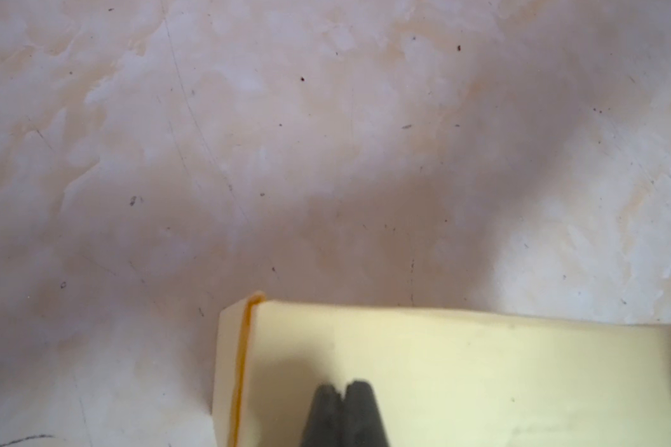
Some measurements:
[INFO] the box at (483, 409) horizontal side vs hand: right
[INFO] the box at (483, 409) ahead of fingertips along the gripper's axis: 1.1 centimetres
